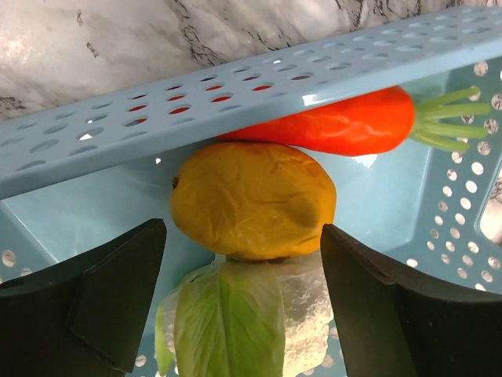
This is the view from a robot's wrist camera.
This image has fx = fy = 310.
The lateral shift required before the jaws line up with the carrot is 63 mm to the right.
The gripper's remaining advance to be level with the carrot is 40 mm.
The distance from the fingertips to the basket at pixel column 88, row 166 is 84 mm.
